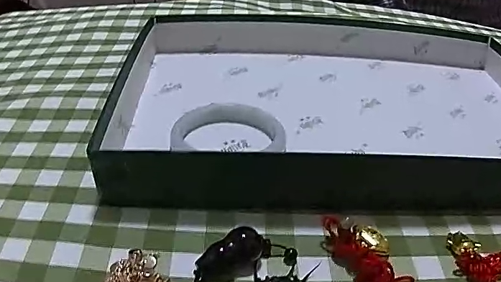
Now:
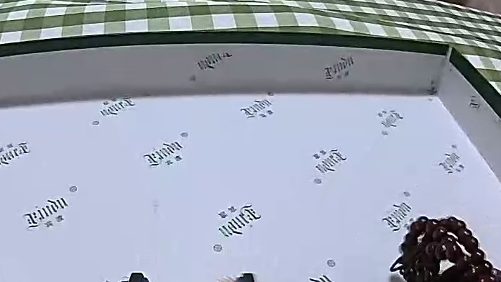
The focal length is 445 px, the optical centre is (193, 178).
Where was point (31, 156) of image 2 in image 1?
[250, 73]
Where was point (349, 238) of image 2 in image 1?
[428, 117]
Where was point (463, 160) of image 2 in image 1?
[498, 98]
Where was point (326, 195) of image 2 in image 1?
[414, 102]
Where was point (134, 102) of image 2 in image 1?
[304, 56]
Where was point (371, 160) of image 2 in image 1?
[440, 91]
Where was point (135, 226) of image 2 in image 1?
[317, 101]
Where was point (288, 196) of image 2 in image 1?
[395, 98]
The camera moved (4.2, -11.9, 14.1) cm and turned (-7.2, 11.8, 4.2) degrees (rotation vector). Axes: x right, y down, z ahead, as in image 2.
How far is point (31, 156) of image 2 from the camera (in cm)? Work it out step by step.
Same point in image 1: (250, 73)
Lens distortion: too large to triangulate
Estimated depth ≈ 19.6 cm
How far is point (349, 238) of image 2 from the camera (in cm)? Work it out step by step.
Same point in image 1: (428, 117)
Lens distortion: too large to triangulate
Estimated depth ≈ 17.2 cm
